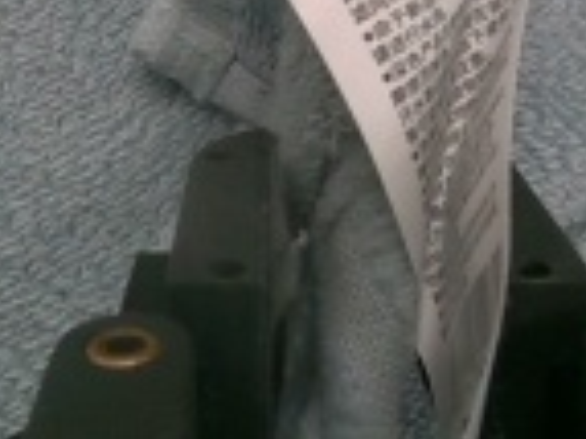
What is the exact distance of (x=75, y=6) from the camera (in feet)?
0.475

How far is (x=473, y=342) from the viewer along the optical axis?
0.268 feet

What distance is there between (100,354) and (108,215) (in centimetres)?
5.5

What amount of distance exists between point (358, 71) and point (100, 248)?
51 millimetres

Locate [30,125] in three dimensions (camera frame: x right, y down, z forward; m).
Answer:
(-0.038, -0.014, 0.127)

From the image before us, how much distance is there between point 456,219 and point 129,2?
88 mm

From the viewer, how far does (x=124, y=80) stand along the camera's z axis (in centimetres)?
13.9

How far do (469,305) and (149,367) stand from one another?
0.031m

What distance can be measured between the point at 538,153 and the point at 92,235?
8.1 cm

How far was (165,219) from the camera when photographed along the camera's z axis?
12.5 centimetres

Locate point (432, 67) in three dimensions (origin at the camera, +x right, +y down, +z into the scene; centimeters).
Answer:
(1.3, -1.4, 8.2)

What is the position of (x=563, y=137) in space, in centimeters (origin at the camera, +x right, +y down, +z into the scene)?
(4.8, -1.5, 16.1)

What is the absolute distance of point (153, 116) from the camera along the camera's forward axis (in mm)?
136

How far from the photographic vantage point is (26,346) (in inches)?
4.19

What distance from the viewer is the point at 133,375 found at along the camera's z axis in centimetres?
6.6

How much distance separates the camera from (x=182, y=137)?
0.444 ft

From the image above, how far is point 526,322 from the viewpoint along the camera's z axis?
0.254 ft
